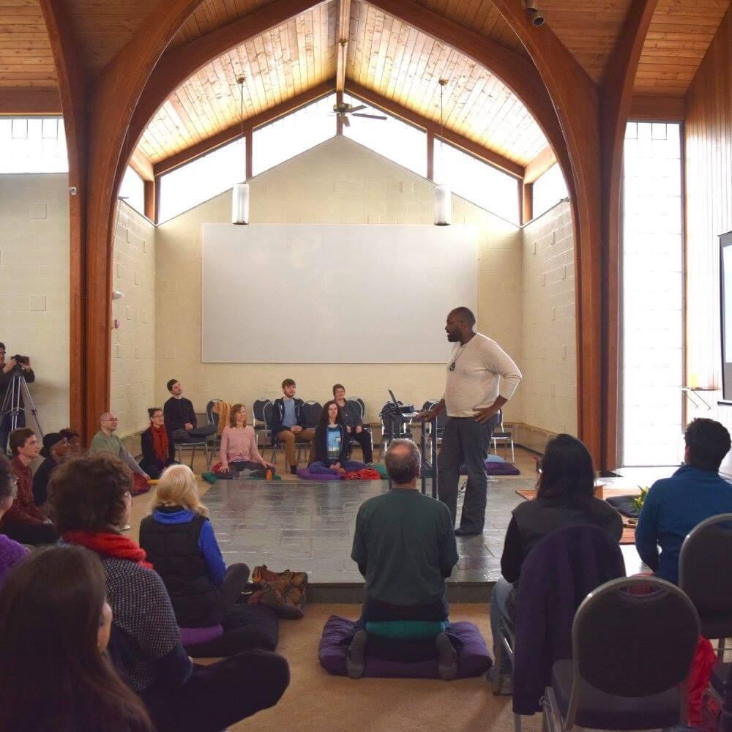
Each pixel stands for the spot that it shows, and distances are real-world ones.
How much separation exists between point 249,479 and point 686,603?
6.46m

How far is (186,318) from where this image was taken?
36.3ft

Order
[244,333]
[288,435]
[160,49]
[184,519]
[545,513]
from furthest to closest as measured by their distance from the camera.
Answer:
[244,333]
[288,435]
[160,49]
[184,519]
[545,513]

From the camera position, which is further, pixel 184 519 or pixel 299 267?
pixel 299 267

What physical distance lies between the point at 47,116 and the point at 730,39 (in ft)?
23.2

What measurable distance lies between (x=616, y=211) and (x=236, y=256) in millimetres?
5347

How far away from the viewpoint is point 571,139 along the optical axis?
25.4ft

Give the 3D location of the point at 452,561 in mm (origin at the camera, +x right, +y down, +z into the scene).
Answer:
(328, 747, 3000)

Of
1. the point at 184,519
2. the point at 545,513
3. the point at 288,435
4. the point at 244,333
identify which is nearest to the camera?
the point at 545,513

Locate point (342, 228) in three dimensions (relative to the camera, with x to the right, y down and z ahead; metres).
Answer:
(-0.32, -1.93, 11.07)

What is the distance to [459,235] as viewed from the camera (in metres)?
11.2

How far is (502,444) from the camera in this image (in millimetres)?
11016

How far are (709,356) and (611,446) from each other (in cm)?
131

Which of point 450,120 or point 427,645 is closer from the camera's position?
point 427,645

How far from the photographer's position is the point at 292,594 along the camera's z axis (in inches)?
154

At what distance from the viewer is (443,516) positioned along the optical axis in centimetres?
300

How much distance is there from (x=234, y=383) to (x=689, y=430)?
8.70 m

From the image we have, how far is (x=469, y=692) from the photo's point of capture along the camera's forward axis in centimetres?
291

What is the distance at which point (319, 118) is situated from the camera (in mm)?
11211

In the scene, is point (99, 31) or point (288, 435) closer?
point (99, 31)

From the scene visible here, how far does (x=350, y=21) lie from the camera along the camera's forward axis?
31.0ft

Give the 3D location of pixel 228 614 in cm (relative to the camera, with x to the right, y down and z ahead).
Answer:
(-60, 109, 344)

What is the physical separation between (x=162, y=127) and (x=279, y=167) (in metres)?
1.85
